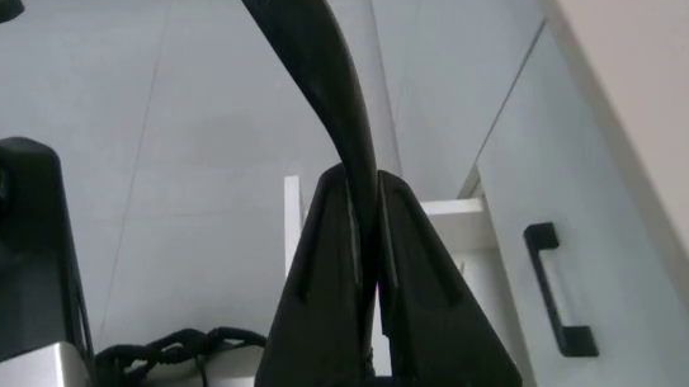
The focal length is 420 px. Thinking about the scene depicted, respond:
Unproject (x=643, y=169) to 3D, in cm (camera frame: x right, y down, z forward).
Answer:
(16.4, -1.3, 23.2)

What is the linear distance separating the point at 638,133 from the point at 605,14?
0.11 m

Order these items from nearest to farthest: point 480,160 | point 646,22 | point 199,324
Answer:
point 646,22 → point 480,160 → point 199,324

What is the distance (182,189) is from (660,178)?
1153 millimetres

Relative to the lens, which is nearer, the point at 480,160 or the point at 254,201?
the point at 480,160

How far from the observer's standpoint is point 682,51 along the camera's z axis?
0.935 ft

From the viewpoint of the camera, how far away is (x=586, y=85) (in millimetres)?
277

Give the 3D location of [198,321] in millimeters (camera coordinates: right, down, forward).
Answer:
(-357, 314, 1014)

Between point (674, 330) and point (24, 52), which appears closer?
point (674, 330)

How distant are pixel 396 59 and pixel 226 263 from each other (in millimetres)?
661

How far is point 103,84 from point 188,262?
754 millimetres

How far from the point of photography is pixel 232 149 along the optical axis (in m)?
1.24

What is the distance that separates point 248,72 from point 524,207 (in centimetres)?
116.6

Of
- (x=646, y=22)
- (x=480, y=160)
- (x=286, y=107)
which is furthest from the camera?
(x=286, y=107)

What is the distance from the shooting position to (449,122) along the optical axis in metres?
0.61

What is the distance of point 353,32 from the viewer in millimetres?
1436

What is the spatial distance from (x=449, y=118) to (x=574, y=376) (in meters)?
0.37

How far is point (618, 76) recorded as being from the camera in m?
0.27

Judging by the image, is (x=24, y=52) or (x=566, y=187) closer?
(x=566, y=187)

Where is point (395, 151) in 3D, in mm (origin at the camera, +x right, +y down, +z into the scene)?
(139, -116, 1158)

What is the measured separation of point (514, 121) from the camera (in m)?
0.41

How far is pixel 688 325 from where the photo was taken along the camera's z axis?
0.22m

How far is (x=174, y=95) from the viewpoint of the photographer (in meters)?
1.35
